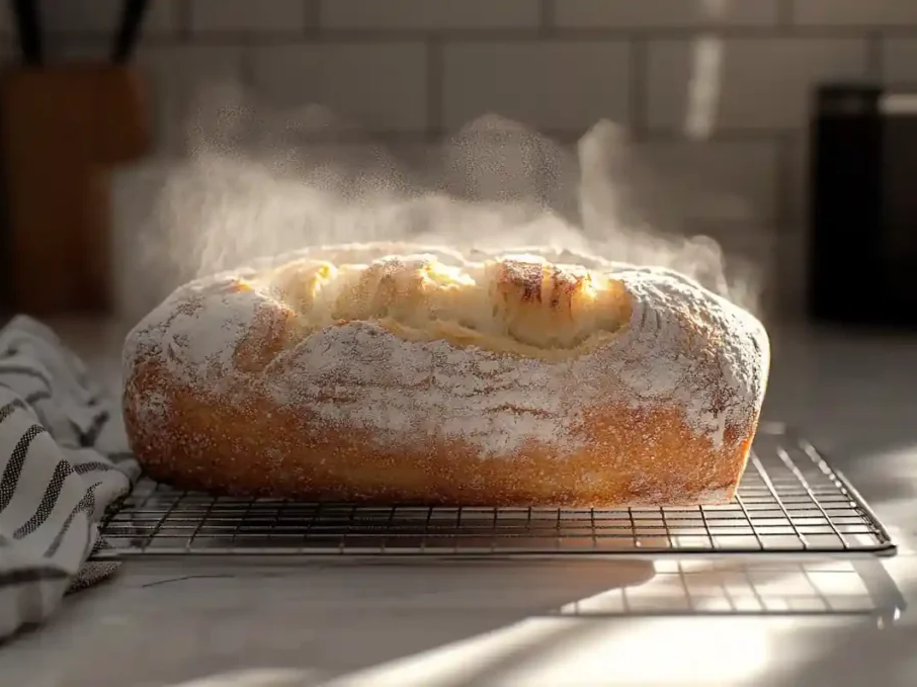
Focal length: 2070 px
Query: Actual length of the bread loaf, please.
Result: Roughly 11.1 in
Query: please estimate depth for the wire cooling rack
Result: Roughly 35.0 in
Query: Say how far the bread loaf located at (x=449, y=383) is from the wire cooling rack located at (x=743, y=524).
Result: Roughly 5.6 in
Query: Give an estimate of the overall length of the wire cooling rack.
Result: Roughly 13.1 in
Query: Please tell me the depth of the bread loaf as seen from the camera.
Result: Roughly 35.7 in
